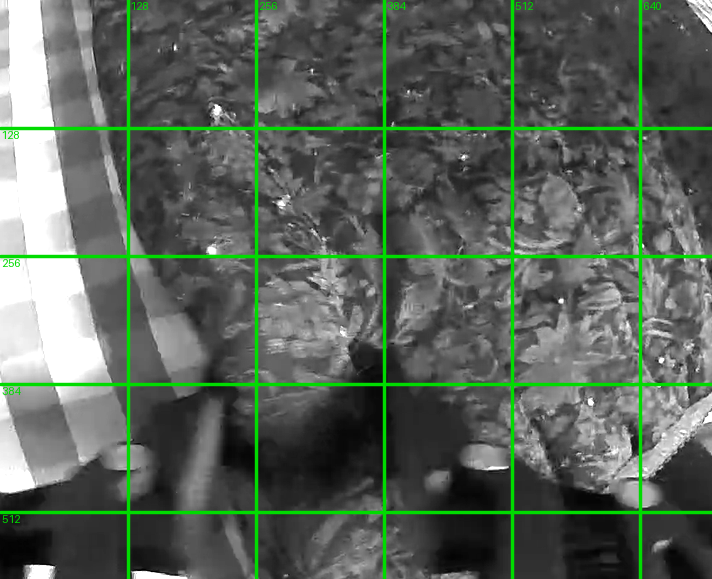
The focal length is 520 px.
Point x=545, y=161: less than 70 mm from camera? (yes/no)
no

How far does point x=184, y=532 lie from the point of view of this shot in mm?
~71 mm

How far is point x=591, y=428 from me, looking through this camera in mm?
~129 mm

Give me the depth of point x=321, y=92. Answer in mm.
~149 mm

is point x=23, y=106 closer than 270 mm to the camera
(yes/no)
yes

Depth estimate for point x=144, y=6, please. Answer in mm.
~147 mm

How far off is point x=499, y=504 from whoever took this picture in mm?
~71 mm

